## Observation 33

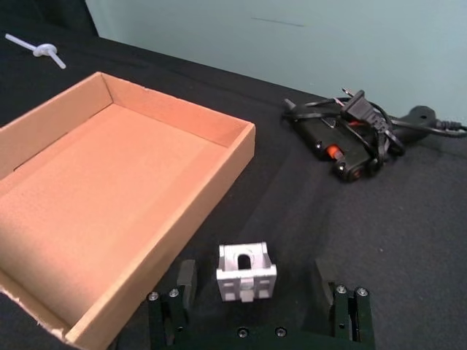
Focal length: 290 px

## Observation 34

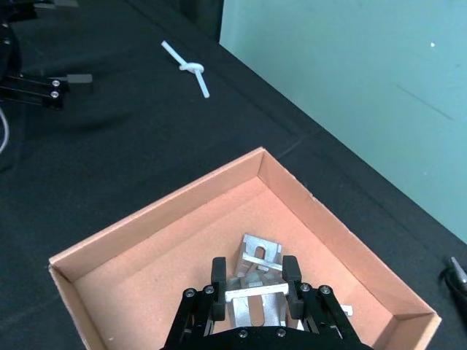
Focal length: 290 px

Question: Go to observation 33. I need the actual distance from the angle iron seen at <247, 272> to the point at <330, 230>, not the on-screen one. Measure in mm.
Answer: 94 mm

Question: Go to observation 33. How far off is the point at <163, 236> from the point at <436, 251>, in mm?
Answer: 200 mm

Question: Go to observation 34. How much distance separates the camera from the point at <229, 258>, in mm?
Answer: 251 mm

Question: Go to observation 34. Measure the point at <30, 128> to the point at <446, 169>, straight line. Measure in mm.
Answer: 692 mm

